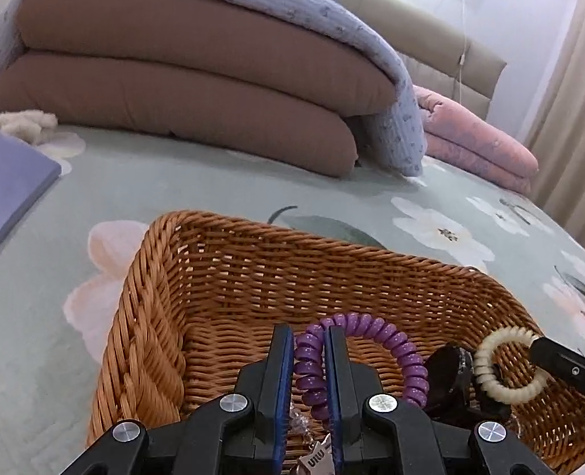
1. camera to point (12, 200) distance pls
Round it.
Roughly 9 in.
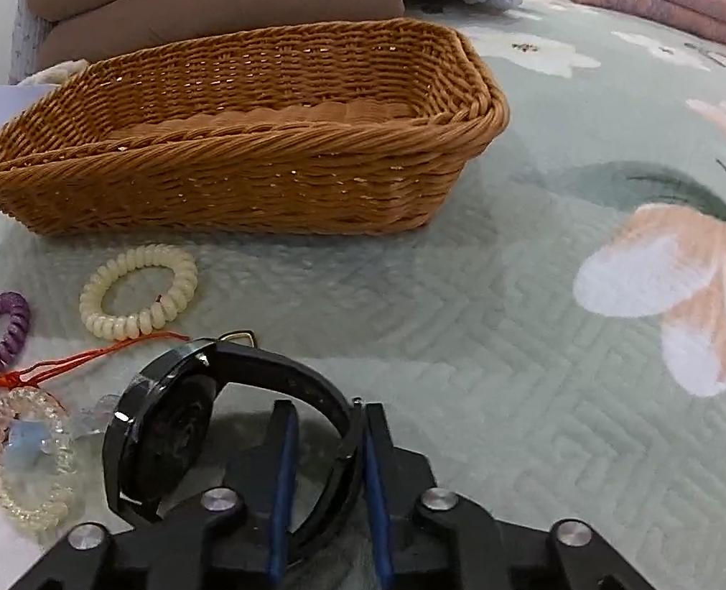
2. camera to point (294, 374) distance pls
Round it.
Roughly 5 in.
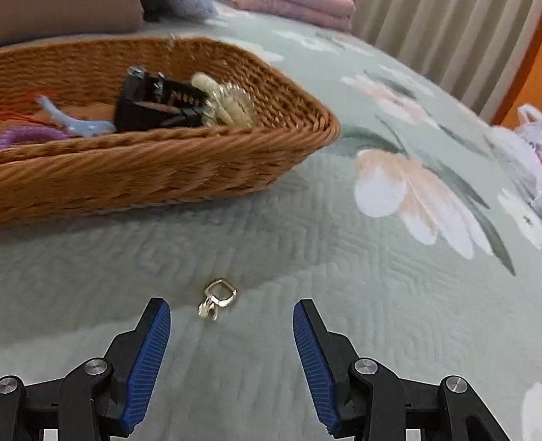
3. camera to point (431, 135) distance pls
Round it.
Roughly 18 in.
